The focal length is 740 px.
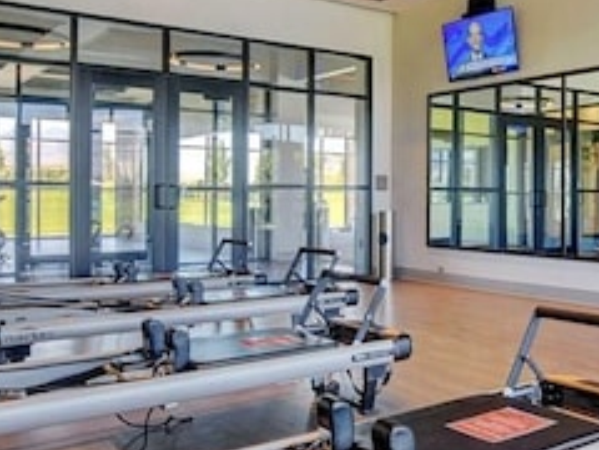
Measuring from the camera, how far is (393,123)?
35.4 ft

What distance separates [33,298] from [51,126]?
3356mm

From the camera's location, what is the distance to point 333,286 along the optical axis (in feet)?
18.0

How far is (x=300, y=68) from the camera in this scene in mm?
10225

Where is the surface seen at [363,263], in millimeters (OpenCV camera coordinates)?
(987, 556, 10899)

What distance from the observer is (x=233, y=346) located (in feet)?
14.0

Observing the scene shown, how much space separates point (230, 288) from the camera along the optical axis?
6.18m

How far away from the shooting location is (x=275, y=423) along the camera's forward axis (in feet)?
13.4

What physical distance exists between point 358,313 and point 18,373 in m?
4.10

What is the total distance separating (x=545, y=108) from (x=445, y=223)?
7.01 feet

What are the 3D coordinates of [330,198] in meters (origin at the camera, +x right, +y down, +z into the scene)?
(0.51, -0.37, 10.56)

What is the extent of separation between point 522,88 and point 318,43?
291 cm

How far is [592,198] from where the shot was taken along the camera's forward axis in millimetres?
9261

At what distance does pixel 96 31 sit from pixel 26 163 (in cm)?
164

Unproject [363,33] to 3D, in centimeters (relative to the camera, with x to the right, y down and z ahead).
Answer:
(95, -272, 1056)

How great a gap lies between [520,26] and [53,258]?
19.3ft

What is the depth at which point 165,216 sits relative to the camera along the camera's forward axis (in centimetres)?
940

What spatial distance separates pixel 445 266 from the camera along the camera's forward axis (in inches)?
387
